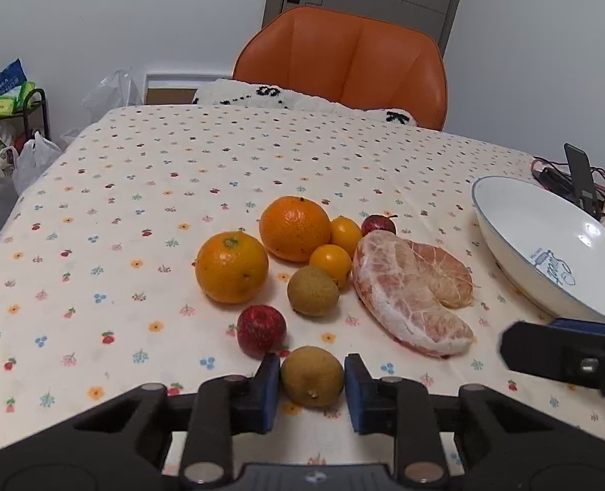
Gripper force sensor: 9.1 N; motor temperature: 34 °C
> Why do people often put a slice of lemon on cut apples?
The lemon juice slows the apple flesh from turning brown.
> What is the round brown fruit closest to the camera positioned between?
It is between the two black fingers of the gripper.
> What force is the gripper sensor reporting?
9.1 N
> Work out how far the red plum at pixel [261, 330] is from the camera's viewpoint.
Approx. 167 mm
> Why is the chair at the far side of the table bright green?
The chair is not green; it is orange-brown.
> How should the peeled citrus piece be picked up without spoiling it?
Gently, with a light squeeze
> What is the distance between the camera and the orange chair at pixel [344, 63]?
Approx. 805 mm
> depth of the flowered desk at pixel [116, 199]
Approx. 262 mm
